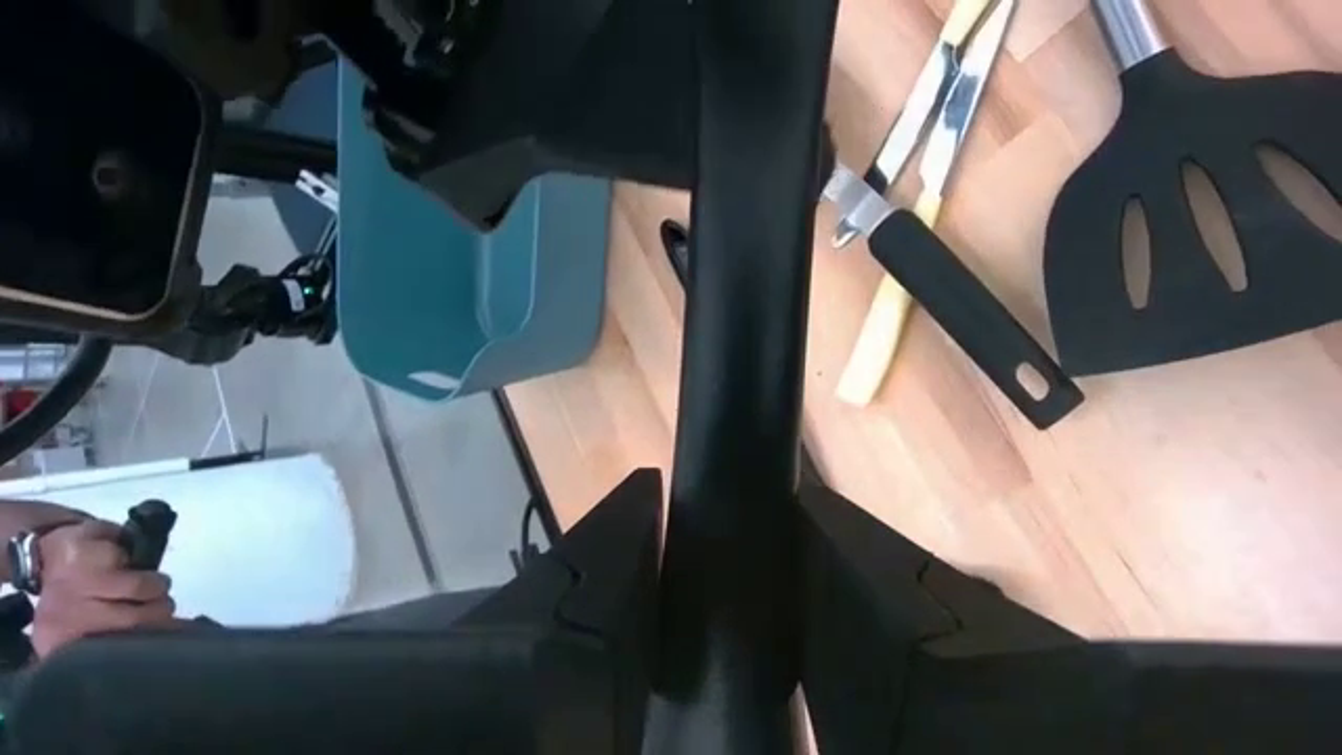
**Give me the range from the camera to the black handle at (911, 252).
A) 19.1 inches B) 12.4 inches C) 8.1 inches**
B

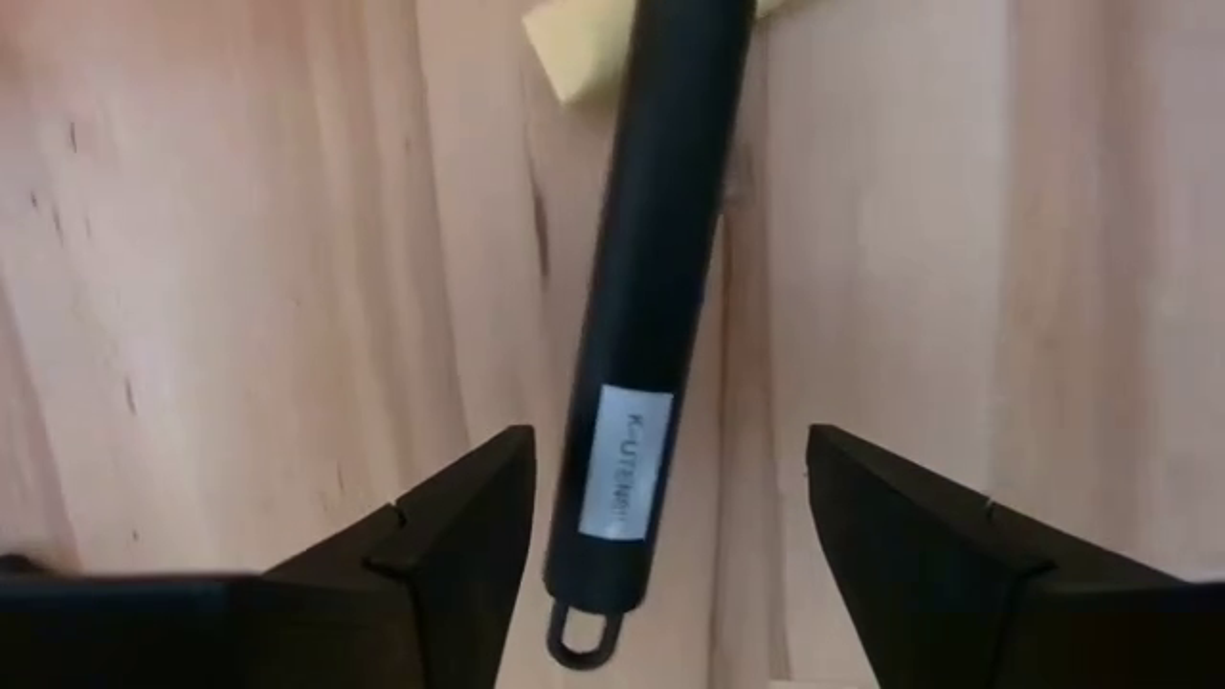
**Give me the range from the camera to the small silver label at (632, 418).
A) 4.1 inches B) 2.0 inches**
A

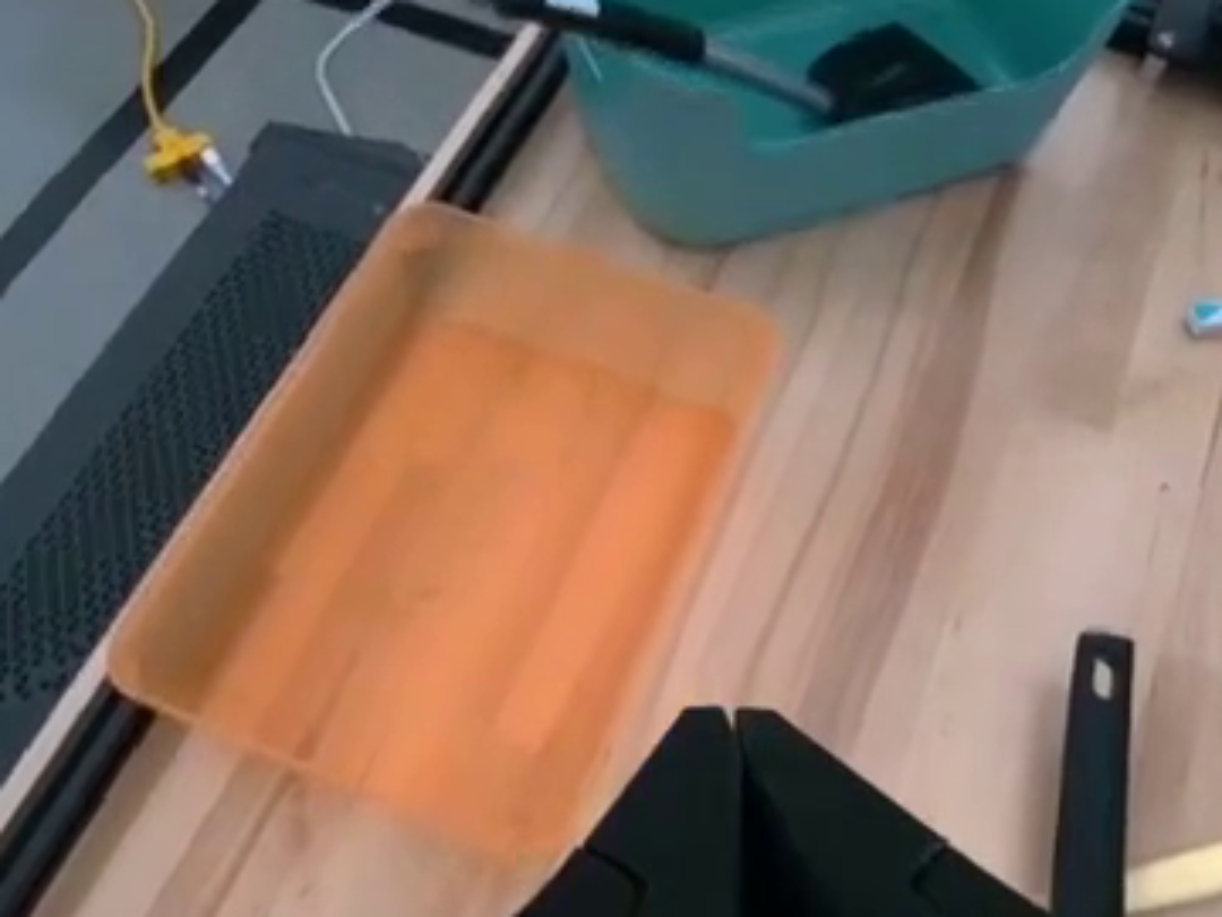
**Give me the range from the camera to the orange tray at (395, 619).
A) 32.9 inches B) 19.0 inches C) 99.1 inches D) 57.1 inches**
B

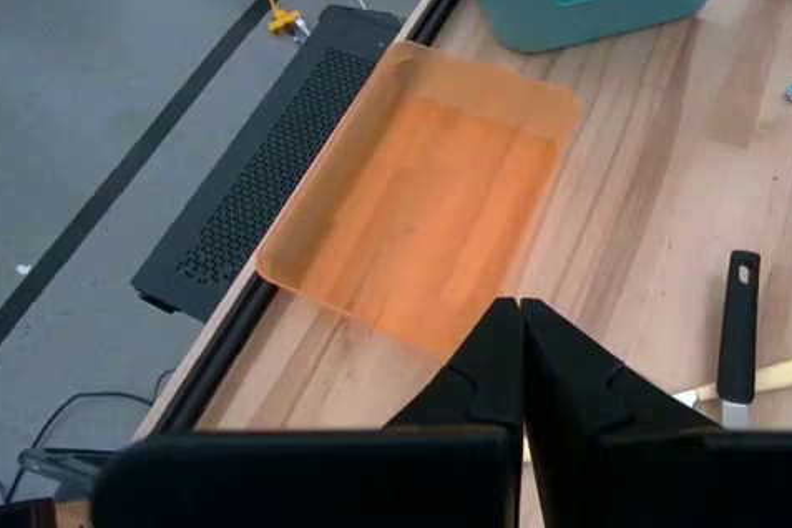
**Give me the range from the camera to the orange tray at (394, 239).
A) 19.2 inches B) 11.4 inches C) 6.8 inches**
A

